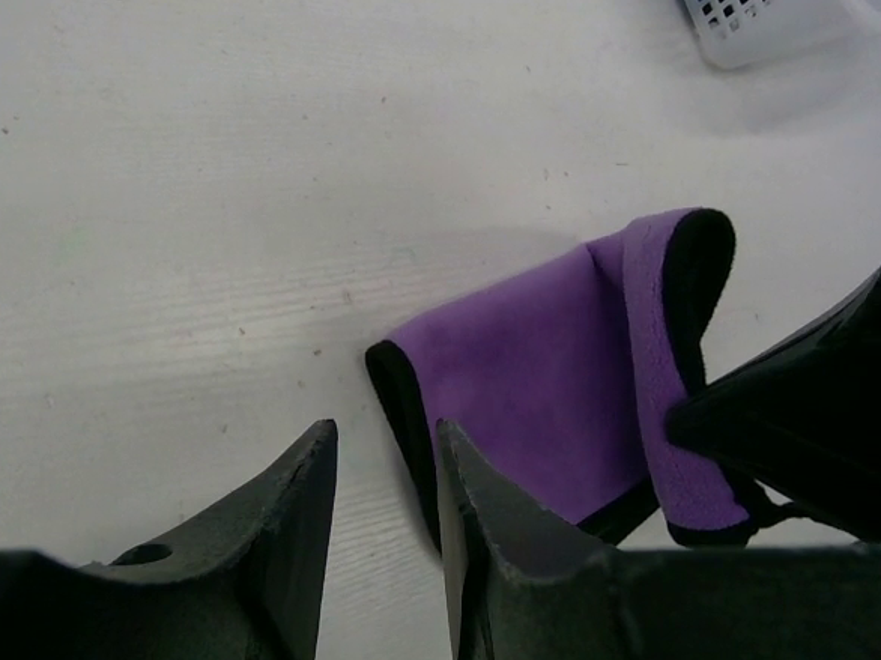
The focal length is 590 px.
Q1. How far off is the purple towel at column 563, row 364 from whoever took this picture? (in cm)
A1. It's 29.4 centimeters away.

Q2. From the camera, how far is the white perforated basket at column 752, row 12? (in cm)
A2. Estimated at 36.6 centimeters.

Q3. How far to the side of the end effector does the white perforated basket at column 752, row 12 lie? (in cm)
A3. Roughly 22.1 centimeters to the right for the white perforated basket at column 752, row 12.

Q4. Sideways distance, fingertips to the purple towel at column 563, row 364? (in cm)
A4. Approximately 8.1 centimeters to the right.

